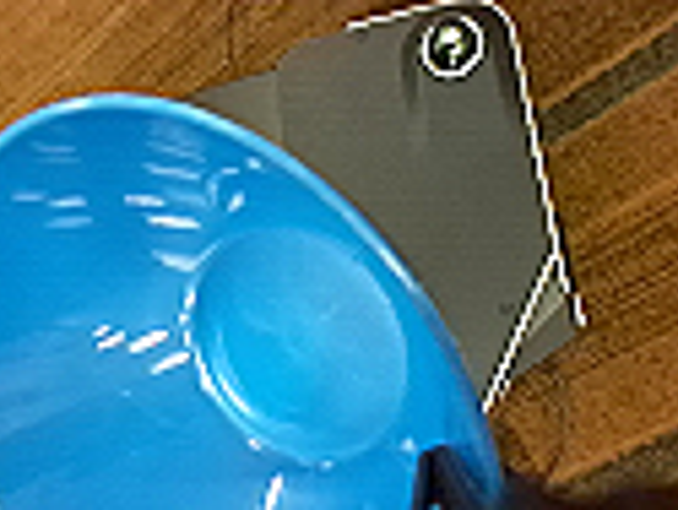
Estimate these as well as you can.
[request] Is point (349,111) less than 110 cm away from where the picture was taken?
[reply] yes
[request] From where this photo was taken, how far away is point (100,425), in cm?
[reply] It's roughly 18.3 cm from the lens.
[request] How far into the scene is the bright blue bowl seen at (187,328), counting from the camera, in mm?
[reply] About 193 mm.
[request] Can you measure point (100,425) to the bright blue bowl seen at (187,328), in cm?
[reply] That's roughly 4.4 cm.
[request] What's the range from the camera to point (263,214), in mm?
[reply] Roughly 161 mm from the viewpoint.
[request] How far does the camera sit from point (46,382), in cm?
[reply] It's about 17.9 cm away.
